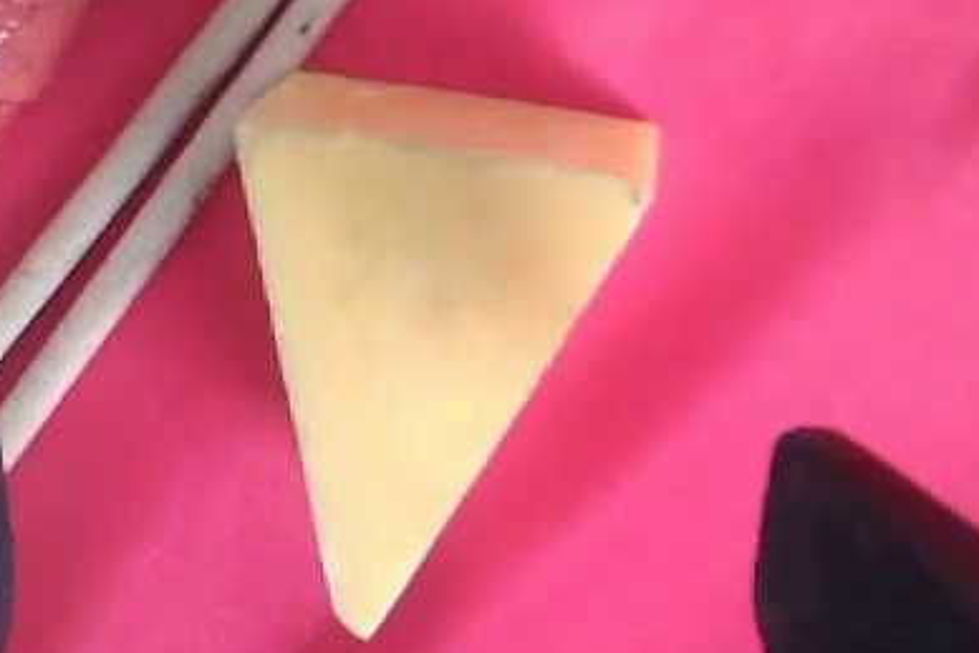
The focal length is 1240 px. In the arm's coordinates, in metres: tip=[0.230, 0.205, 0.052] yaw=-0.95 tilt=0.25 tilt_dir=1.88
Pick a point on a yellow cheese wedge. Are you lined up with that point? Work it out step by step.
Yellow cheese wedge: pixel (440, 230)
Where the gripper would land: (435, 366)
Offset right in the picture ≈ -0.001 m
Offset up in the picture ≈ 0.016 m
Picture right, in the arm's axes = (cos(yaw), sin(yaw)) = (cos(-0.95), sin(-0.95)) = (0.582, -0.813)
Picture up, in the arm's axes = (-sin(yaw), cos(yaw)) = (0.813, 0.582)
Move = offset right × picture right + offset up × picture up = -0.001 × (0.582, -0.813) + 0.016 × (0.813, 0.582) = (0.012, 0.010) m
Target = tip + move = (0.230, 0.205) + (0.012, 0.010) = (0.242, 0.215) m
Distance to move = √(0.012² + 0.010²) = 0.016 m
Lined up (within 0.02 m)? 0.016 < 0.02, so yes
